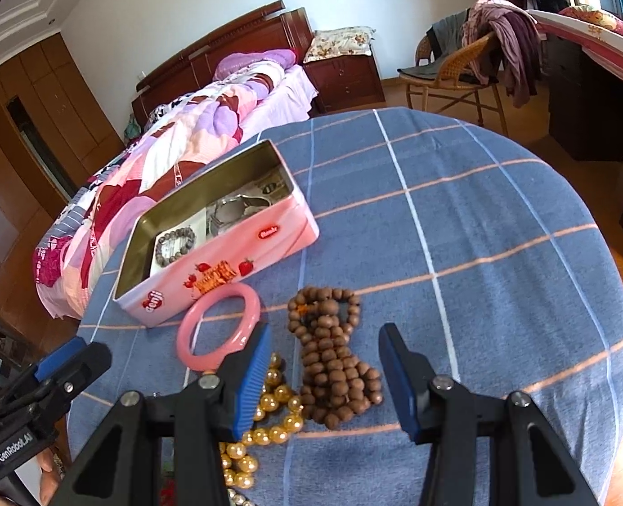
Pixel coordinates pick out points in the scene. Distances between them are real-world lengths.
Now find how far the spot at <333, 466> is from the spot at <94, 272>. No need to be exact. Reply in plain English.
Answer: They're about 85cm apart.
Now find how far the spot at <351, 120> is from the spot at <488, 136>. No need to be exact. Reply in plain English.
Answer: They're about 18cm apart.
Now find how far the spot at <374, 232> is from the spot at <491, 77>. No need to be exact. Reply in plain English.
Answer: They're about 111cm apart.
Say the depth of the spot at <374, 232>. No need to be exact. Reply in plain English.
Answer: 21cm from the camera.
